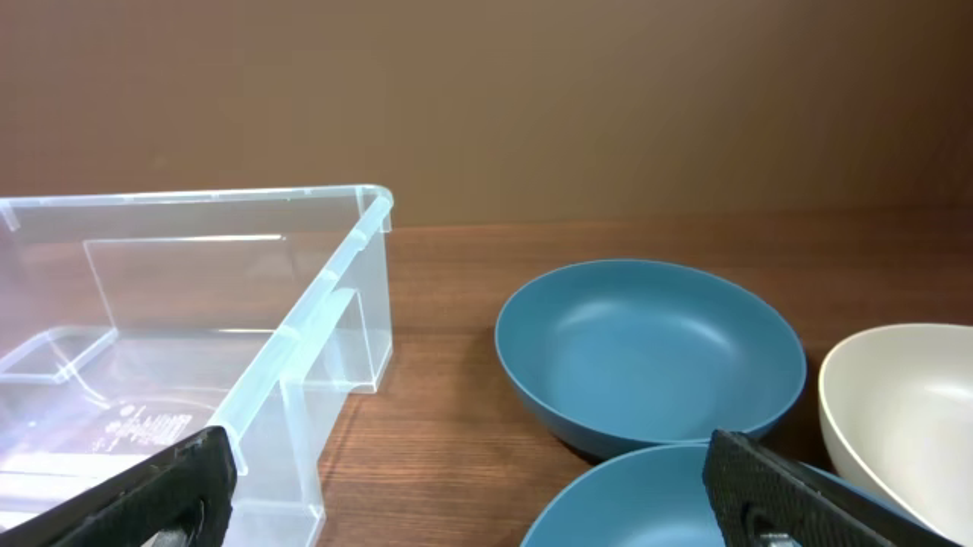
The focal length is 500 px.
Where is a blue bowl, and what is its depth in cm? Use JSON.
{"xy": [654, 357], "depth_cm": 38.4}
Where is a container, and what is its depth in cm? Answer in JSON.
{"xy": [193, 313], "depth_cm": 44.6}
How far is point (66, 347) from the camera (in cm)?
44.2
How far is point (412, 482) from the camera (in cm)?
30.1
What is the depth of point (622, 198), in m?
0.602
